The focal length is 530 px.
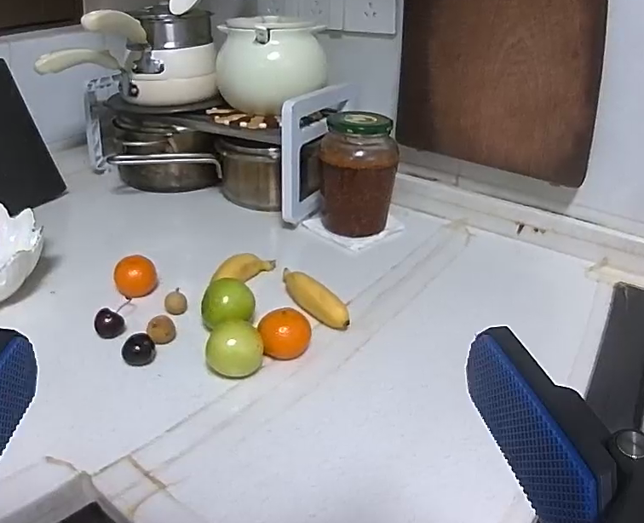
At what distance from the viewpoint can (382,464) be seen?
14.25 inches

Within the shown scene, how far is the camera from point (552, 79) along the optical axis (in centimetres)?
56.0

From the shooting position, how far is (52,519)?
312 millimetres

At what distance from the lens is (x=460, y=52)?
2.011 ft

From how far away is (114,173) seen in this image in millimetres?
859

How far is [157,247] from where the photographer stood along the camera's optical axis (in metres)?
0.632

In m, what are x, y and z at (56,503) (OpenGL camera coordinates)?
(-0.179, -0.181, -0.313)

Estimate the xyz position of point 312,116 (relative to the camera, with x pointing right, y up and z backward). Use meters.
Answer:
(-0.011, 0.191, -0.679)

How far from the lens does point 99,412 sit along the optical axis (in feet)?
1.250

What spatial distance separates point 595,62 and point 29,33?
2.822 feet

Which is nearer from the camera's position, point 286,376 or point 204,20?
point 286,376

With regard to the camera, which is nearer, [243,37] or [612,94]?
[612,94]

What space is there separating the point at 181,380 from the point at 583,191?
1.731 ft

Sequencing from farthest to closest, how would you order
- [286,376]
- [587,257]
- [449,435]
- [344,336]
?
1. [587,257]
2. [344,336]
3. [286,376]
4. [449,435]

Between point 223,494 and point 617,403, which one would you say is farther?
point 617,403

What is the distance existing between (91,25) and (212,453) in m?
0.512

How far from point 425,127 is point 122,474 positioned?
557mm

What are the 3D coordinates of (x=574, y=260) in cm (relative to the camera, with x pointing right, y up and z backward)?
(33.2, -0.9, -63.7)

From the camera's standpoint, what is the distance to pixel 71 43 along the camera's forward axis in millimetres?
767

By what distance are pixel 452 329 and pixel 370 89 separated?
1.299 feet

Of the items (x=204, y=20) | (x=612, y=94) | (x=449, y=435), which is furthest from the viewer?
(x=204, y=20)

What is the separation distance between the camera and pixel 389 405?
0.417 meters

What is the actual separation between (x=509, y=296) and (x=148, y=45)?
60.0cm
